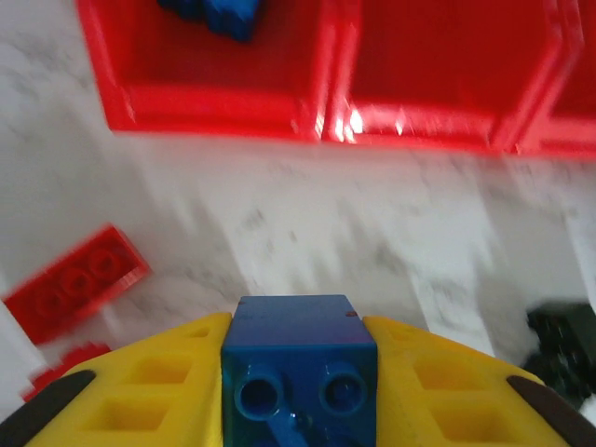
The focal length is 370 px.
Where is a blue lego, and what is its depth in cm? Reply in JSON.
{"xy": [299, 354], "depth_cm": 7.5}
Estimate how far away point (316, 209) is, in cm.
23.7
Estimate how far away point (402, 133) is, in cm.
21.8
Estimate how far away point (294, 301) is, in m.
0.105
